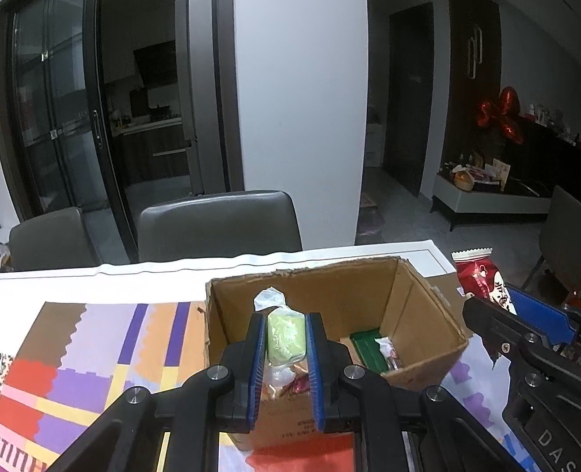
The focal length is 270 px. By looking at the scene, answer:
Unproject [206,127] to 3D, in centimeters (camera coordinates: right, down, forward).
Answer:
(-42.8, -56.5, 128.1)

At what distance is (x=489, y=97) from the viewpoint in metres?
1.774

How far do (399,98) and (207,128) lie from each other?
2524 mm

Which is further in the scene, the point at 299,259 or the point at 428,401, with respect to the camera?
the point at 299,259

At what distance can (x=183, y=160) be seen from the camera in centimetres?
302.0

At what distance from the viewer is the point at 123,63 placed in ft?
7.744

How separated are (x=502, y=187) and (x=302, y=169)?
6.663ft

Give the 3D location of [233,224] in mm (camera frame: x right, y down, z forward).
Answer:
(-129, -27, 604)

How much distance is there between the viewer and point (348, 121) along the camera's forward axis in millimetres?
1197

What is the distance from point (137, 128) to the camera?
2.740 metres

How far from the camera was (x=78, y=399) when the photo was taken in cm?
26.4

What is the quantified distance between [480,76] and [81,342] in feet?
9.696

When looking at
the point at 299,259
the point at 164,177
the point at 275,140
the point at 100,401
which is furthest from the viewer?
the point at 164,177

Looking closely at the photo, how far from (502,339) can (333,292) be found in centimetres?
23.7

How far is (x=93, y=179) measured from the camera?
1263 mm

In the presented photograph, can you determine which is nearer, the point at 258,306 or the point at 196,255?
the point at 258,306

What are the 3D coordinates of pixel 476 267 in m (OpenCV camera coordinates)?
(0.101, 0.015, 0.122)

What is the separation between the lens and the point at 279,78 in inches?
41.48

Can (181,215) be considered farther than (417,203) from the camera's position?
No

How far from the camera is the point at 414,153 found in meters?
2.644

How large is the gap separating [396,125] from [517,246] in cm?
194.3

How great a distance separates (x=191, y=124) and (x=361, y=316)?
1376mm

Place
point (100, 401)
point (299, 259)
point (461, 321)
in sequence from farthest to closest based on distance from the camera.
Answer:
point (299, 259) → point (461, 321) → point (100, 401)
